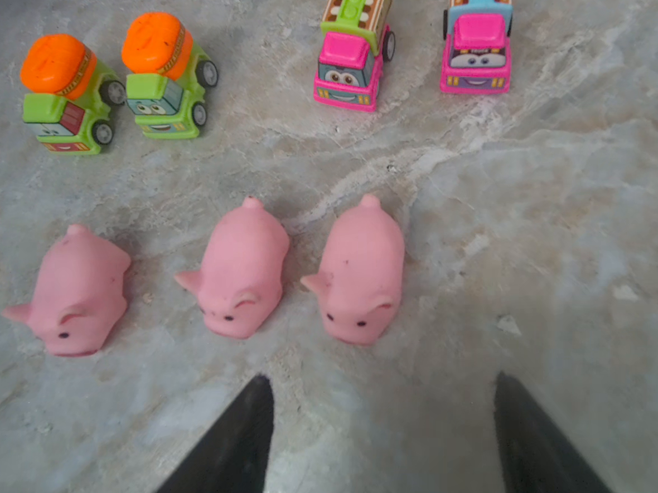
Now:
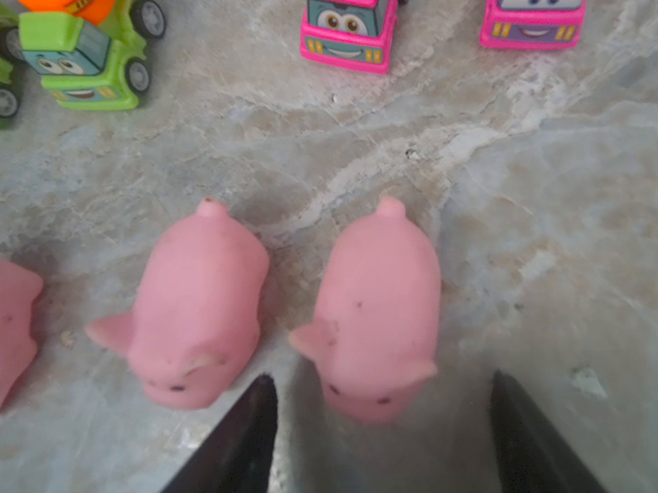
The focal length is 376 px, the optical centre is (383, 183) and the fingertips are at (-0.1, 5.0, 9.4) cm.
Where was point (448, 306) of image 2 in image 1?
[412, 272]
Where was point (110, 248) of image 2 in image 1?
[178, 236]
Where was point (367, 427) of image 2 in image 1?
[355, 355]
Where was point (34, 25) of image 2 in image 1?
[137, 82]
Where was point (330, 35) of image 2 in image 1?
[334, 86]
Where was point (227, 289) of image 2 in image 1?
[263, 254]
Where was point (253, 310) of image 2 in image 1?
[278, 272]
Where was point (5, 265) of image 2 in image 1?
[109, 245]
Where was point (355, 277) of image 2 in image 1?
[345, 244]
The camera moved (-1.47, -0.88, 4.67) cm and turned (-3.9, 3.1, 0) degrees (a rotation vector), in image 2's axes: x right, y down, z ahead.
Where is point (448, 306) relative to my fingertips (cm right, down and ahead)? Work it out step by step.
In image 1: (412, 272)
Lens distortion: small
With the camera's turn undone = (412, 272) rotated by (3.9, -3.1, 0) degrees = (391, 245)
Shift in y = 245 − 306 = -61 px
Pixels from centre = 245 − 183 = 62 px
Depth = (focal length × move down − pixels from centre × move ahead) ÷ shift = (376 × (-0.88) − 62 × 4.67) ÷ (-61) = (-330.88 − 289.54) ÷ (-61) = -620.42 ÷ (-61) = 10.2 cm
Right of the camera ≈ 1.8 cm
Down from the camera ≈ 3.1 cm
Offset = (right, down, depth) − fingertips = (1.8, 3.1, 10.2) − (-0.1, 5.0, 9.4) = (1.9, -1.9, 0.8) cm
Between the fingers? no
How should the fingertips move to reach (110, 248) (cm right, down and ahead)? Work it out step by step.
In image 1: (178, 236)
Lens distortion: small
With the camera's turn undone = (178, 236) rotated by (3.9, -3.1, 0) degrees = (152, 211)
Shift in x = 152 − 110 = 42 px
Pixels from centre = 152 − 383 = -231 px
Depth = (focal length × move right − pixels from centre × move ahead) ÷ shift = (376 × (-1.47) − (-231) × 4.67) ÷ 42 = (-552.72 − (-1078.77)) ÷ 42 = 526.05 ÷ 42 = 12.5 cm
Right of the camera ≈ -9.0 cm
Down from the camera ≈ 2.0 cm
Offset = (right, down, depth) − fingertips = (-9.0, 2.0, 12.5) − (-0.1, 5.0, 9.4) = (-8.9, -3.0, 3.1) cm
Between the fingers? no
